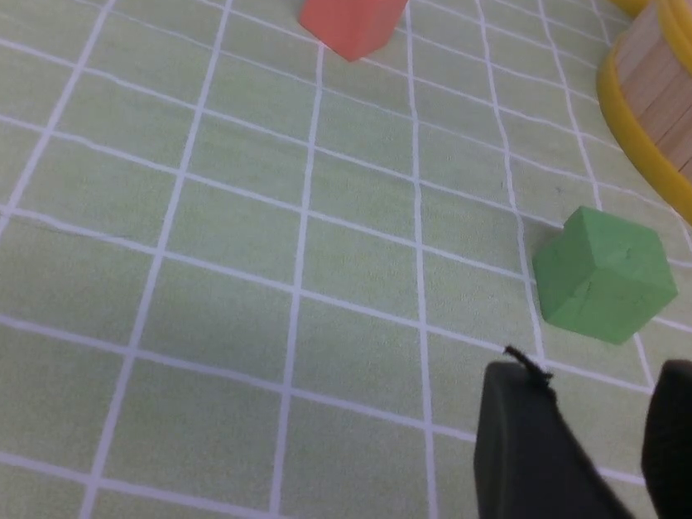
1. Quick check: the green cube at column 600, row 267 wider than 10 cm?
Nope.
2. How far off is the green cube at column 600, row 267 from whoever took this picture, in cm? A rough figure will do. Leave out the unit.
27
